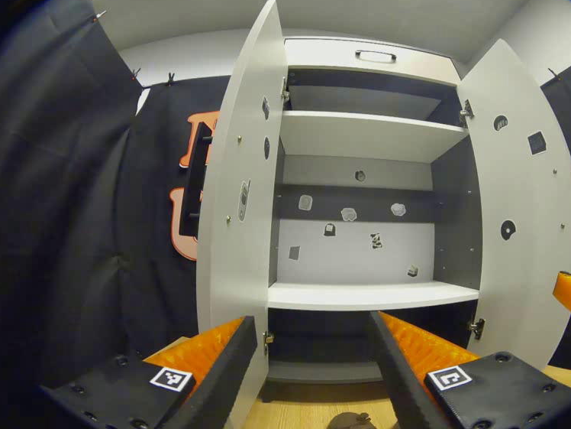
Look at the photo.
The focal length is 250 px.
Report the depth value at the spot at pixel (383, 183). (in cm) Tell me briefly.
Close to 67.9 cm.
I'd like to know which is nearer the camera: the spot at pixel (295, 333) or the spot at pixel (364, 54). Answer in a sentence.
Pretty sure it's the spot at pixel (364, 54).
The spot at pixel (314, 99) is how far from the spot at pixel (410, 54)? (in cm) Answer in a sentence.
That's roughly 34.0 cm.
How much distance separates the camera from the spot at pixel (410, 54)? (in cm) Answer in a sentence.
The depth is 48.3 cm.
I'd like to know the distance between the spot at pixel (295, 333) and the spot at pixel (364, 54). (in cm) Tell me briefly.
Roughly 89.9 cm.
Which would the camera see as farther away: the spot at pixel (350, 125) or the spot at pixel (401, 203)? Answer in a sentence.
The spot at pixel (401, 203) sits farther back.
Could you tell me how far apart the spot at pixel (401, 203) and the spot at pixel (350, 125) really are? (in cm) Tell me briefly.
Estimated: 31.3 cm.
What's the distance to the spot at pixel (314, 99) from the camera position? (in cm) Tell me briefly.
Roughly 67.5 cm from the viewpoint.
